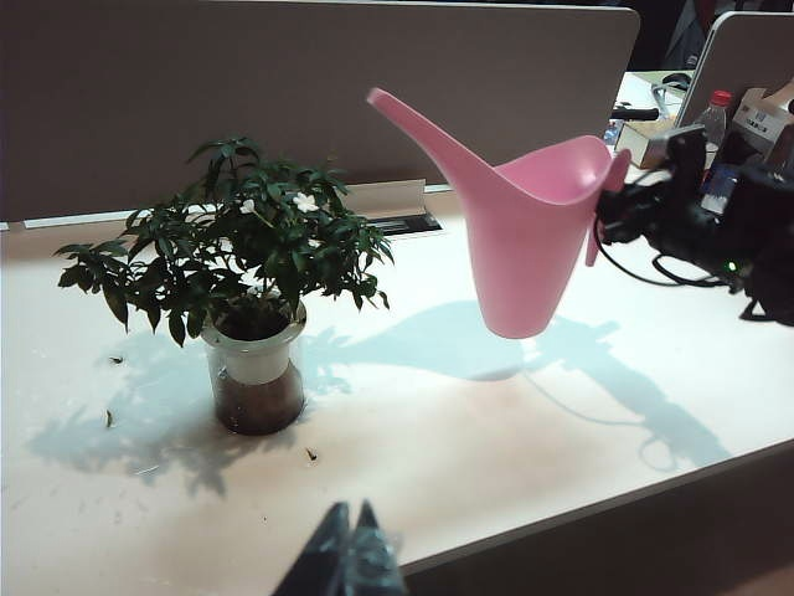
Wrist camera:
Q: What is the forward (approach-axis) distance from the jaw tips to the plant?
(A) 4 in
(B) 15 in
(C) 8 in
A: (B) 15 in
Q: Left of the end effector or right of it, where's the plant?
(A) left
(B) right
A: (A) left
